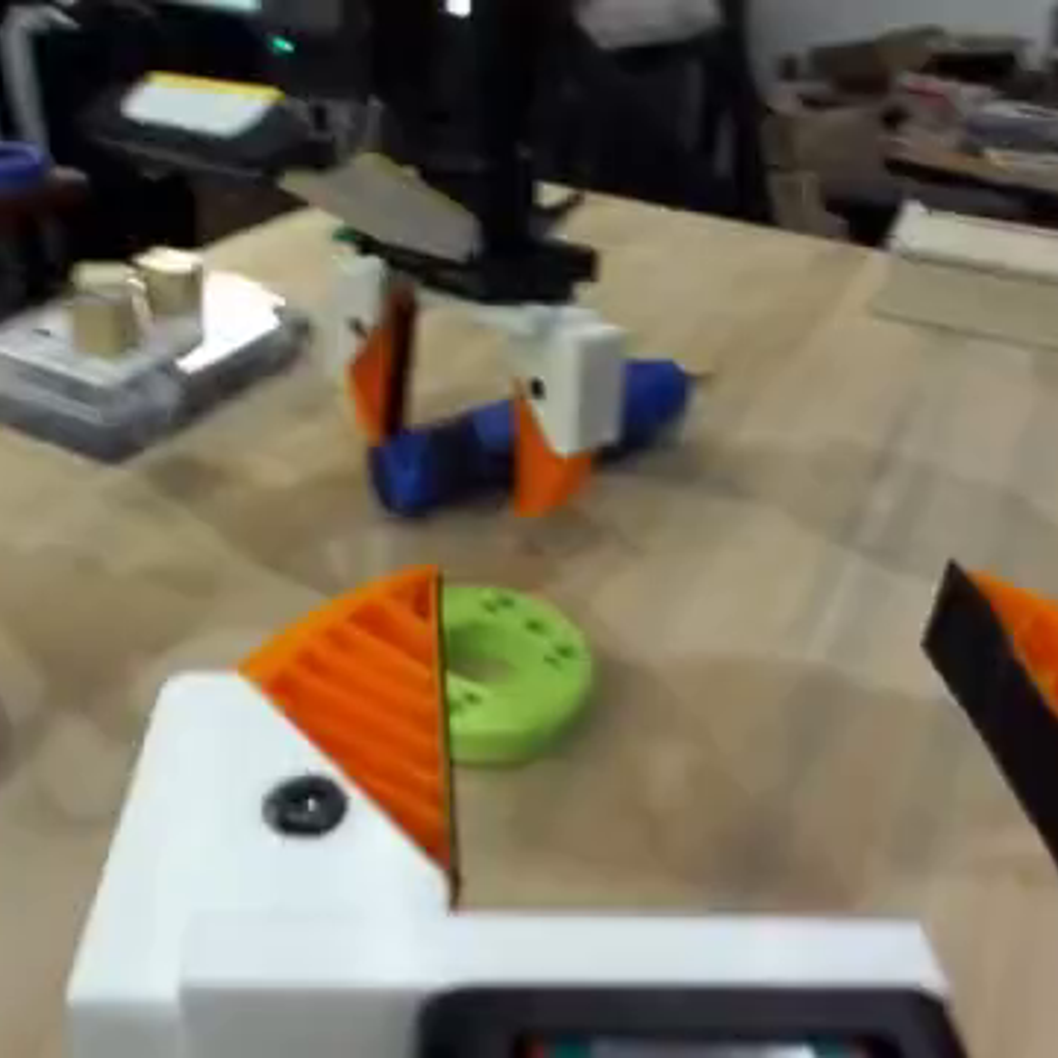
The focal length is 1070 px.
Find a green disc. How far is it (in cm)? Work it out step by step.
Pixel: (518, 659)
Edges: (517, 595), (517, 762)
Size in pixels = 762 - 595 = 167 px
Real size ~ 7.5 cm
Distance = focal length * real size / size in pixels = 1070 * 7.5 / 167 = 48.1 cm
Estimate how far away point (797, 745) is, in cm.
45.5
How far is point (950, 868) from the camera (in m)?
0.401
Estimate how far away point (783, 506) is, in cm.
62.0
